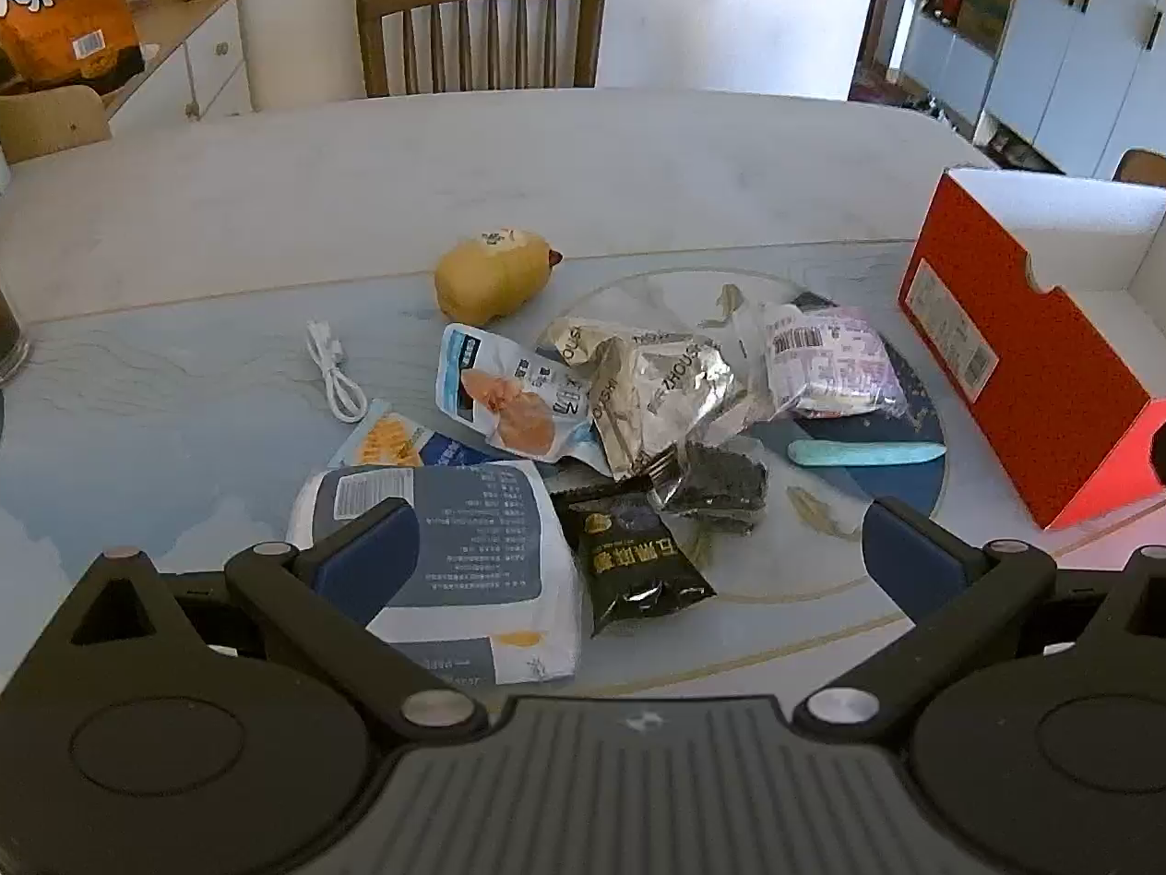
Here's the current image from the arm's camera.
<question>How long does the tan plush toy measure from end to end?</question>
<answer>approx. 3.0 in</answer>
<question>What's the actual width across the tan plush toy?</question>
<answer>approx. 2.0 in</answer>
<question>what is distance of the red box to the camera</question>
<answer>approx. 19.4 in</answer>
